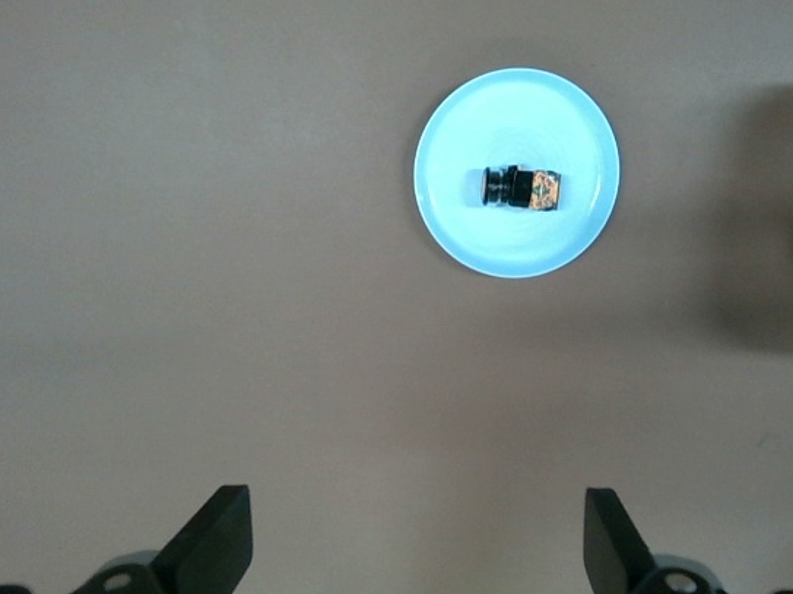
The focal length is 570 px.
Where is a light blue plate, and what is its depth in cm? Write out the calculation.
Position in the image: (525, 117)
Edge pixels: (516, 69), (516, 278)
Size in pixels = 278 - 69 = 209 px
Actual size ~ 18.7 cm
Depth = focal length * actual size / size in pixels = 570 * 18.7 / 209 = 51.0 cm
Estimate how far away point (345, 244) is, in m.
0.545
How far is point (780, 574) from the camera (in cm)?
63.1
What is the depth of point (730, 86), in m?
0.512
